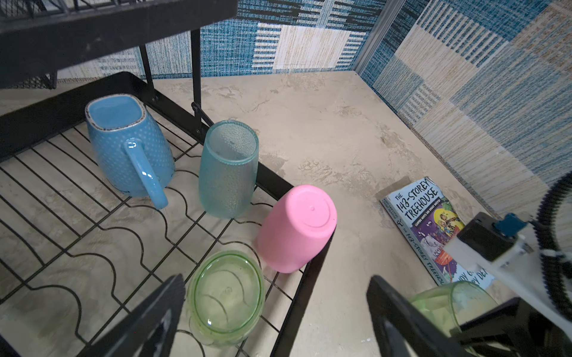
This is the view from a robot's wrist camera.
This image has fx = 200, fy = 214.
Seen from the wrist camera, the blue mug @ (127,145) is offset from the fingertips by 152mm left.
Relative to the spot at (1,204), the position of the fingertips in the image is lower.
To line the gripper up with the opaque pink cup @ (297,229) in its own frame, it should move 21mm right and 47mm down.
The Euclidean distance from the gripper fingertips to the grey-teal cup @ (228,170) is 135mm.
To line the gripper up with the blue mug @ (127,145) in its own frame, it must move 20mm up.
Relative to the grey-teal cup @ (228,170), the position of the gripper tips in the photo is lower.
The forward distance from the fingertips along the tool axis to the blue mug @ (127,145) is 133mm.
